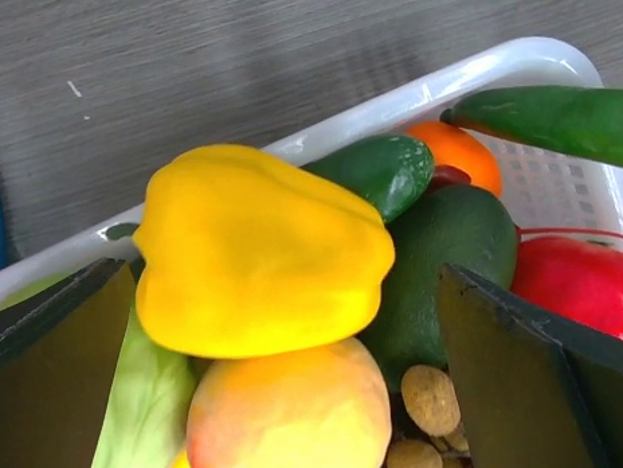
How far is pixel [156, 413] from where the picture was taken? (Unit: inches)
Close to 7.7 in.

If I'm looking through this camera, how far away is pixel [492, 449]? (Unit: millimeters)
I'd say 113 mm.

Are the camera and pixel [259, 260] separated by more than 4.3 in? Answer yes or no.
Yes

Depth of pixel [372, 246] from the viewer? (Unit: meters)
Close to 0.181 m.

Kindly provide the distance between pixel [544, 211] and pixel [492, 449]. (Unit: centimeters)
20.6 cm

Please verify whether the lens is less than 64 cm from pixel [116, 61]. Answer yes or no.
Yes

